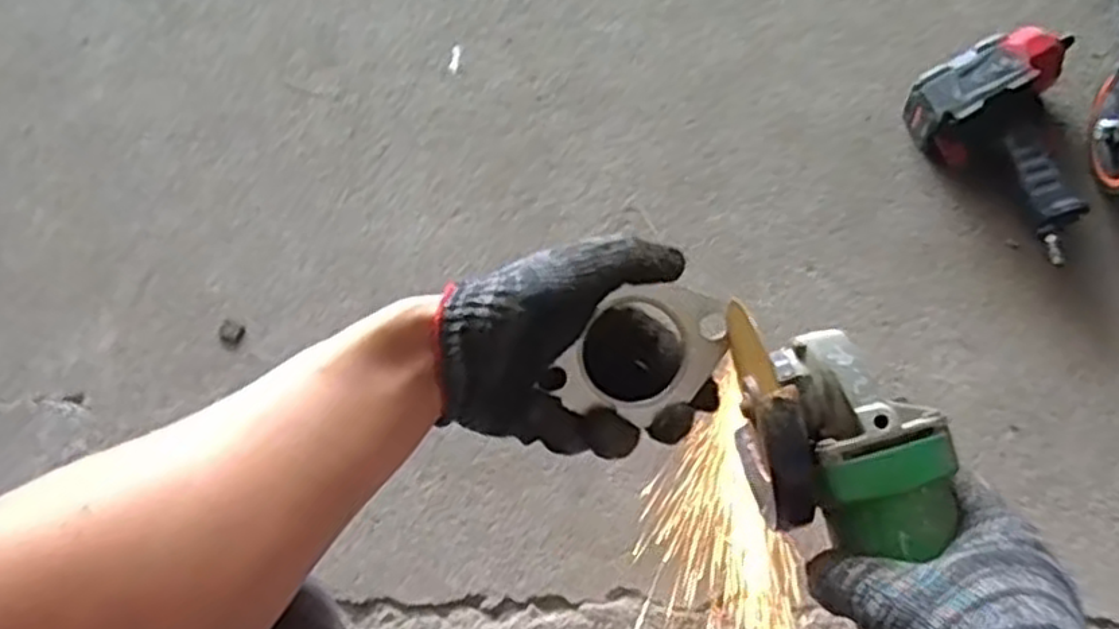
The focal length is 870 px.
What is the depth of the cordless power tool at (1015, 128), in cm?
82.5
